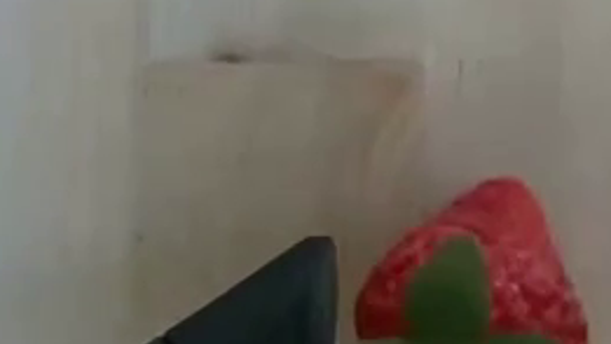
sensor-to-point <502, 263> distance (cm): 10
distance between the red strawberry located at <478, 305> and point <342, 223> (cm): 3
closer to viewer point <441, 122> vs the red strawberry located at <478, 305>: red strawberry located at <478, 305>
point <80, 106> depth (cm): 13
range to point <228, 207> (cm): 12
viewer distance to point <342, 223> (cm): 12
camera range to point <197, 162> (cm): 13
